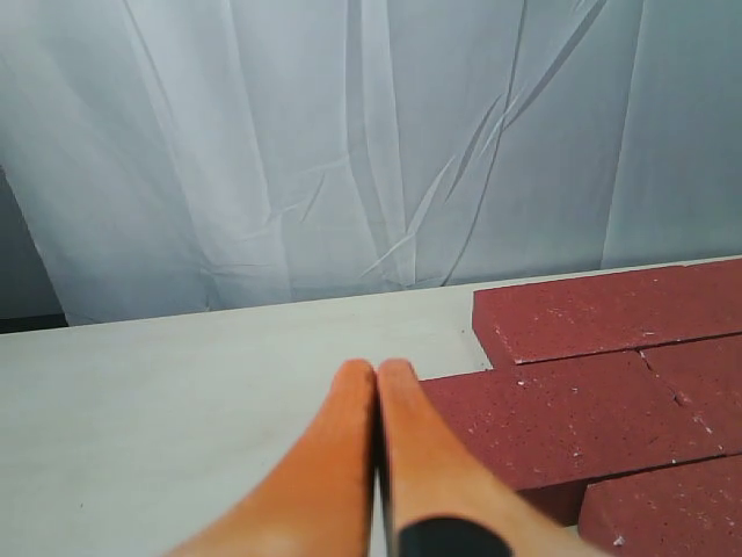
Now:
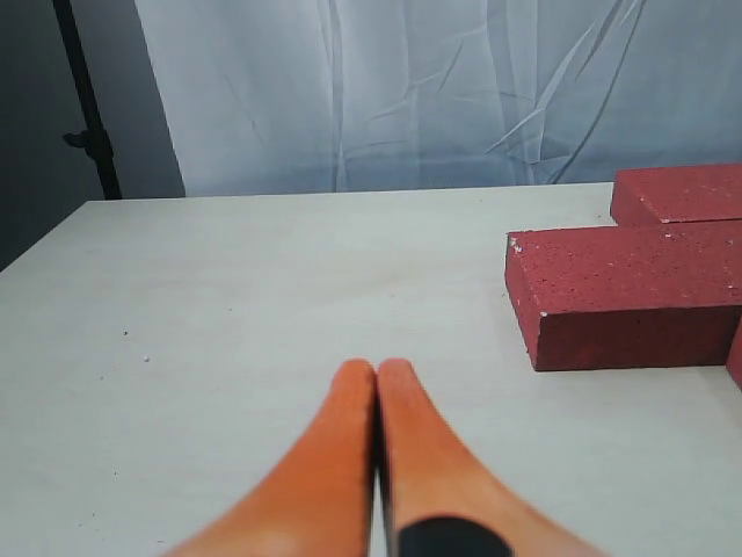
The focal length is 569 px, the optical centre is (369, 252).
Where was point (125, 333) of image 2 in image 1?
out of view
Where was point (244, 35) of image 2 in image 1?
[87, 163]
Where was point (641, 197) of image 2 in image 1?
[497, 330]
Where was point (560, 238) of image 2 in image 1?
[425, 395]
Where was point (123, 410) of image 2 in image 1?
out of view
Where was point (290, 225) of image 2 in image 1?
[153, 366]
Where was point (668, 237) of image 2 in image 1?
[521, 385]
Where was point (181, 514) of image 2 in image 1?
out of view
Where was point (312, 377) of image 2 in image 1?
out of view
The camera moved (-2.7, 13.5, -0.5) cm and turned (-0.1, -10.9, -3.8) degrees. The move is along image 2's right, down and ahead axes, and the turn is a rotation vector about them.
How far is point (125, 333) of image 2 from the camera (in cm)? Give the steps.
In image 1: out of view, so can't triangulate
Estimated depth ≈ 47.2 cm
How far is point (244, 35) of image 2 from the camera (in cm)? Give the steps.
In image 1: (87, 163)
Lens distortion: small
Without the rotation = (87, 163) rotated by (0.1, 10.9, 3.8) degrees = (217, 154)
Parallax in y = 154 - 35 = 119 px
Pixels from centre = 154 - 252 = -98 px
Depth = (focal length · move down - pixels from centre · move ahead) / parallax = (569 · 13.5 - (-98) · (-0.5)) / 119 = (7681.5 - 49) / 119 = 7632.5 / 119 = 64.1 cm
